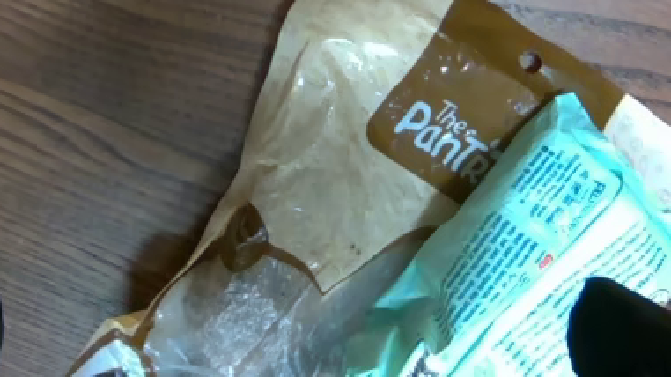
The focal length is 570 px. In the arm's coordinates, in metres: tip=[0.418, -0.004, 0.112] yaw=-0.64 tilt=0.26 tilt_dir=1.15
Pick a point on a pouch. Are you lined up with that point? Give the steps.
Pouch: at (351, 161)
Spot straight below the gripper: (278, 155)
Offset right in the picture ~ 0.024 m
Offset up in the picture ~ -0.002 m
Picture right, in the arm's axes = (cos(yaw), sin(yaw)) = (cos(-0.64), sin(-0.64)) = (0.802, -0.597)
Picture up, in the arm's axes = (-sin(yaw), cos(yaw)) = (0.597, 0.802)
Move = offset right * picture right + offset up * picture up = 0.024 * (0.802, -0.597) + (-0.002) * (0.597, 0.802) = (0.018, -0.016) m
Goal = tip + move = (0.418, -0.004) + (0.018, -0.016) = (0.436, -0.020) m
Length of the move = sqrt(0.018**2 + (-0.016)**2) = 0.024 m
Lined up (within 0.02 m)? 0.024 >= 0.02, so no
